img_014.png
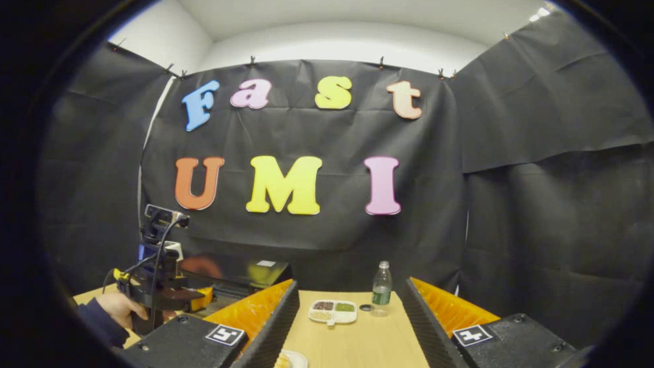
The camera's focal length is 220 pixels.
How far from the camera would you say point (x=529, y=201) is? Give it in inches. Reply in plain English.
Point (x=529, y=201) has a depth from the camera of 19.8 inches.
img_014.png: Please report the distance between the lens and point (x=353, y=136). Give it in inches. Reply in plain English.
Relative to the camera, point (x=353, y=136) sits at a depth of 41.0 inches.
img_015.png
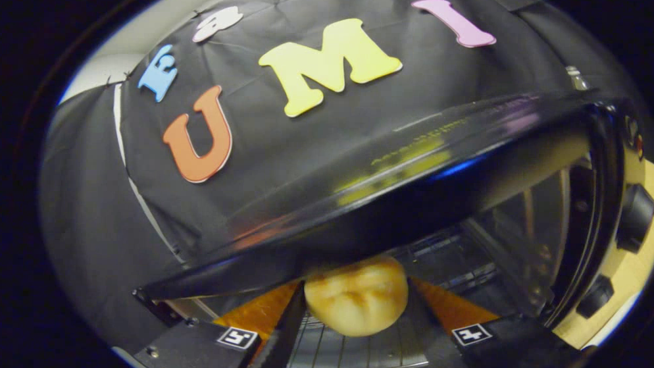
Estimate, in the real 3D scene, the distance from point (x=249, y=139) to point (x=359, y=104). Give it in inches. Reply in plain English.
The segment joining point (x=249, y=139) and point (x=359, y=104) has a length of 13.1 inches.
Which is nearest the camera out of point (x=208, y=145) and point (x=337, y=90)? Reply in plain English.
Of the two, point (x=208, y=145) and point (x=337, y=90), the one nearest the camera is point (x=337, y=90).
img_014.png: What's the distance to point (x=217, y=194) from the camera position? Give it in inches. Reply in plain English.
The distance between the lens and point (x=217, y=194) is 38.8 inches.
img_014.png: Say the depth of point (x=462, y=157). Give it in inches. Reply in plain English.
The range from the camera to point (x=462, y=157) is 38.6 inches.
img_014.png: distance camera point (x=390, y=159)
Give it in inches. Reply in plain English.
The distance from the camera to point (x=390, y=159) is 39.5 inches.
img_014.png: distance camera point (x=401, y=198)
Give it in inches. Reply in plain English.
The distance from the camera to point (x=401, y=198) is 38.2 inches.
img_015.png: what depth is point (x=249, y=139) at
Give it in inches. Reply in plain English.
Looking through the camera, point (x=249, y=139) is about 22.9 inches away.
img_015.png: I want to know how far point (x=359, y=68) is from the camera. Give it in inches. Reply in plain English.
The estimated depth of point (x=359, y=68) from the camera is 19.4 inches.
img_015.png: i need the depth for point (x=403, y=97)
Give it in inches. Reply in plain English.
Judging by eye, point (x=403, y=97) is 19.0 inches from the camera.
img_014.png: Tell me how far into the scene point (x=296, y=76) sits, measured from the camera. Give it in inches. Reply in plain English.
Along the camera's viewing axis, point (x=296, y=76) is 43.5 inches out.
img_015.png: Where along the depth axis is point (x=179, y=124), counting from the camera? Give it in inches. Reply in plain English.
Looking through the camera, point (x=179, y=124) is about 24.4 inches away.
